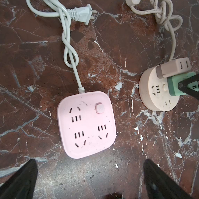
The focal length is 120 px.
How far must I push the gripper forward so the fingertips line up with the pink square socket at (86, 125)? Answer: ~98 mm
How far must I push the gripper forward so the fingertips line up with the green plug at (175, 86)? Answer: ~178 mm
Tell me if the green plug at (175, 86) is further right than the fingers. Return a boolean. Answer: True
